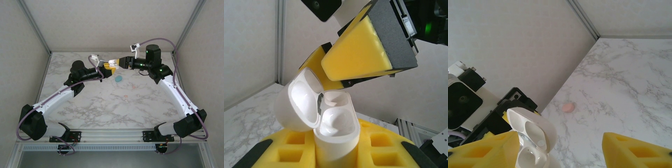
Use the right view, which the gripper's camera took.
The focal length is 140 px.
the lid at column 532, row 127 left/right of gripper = Left.
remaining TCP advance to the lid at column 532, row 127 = 18 mm.
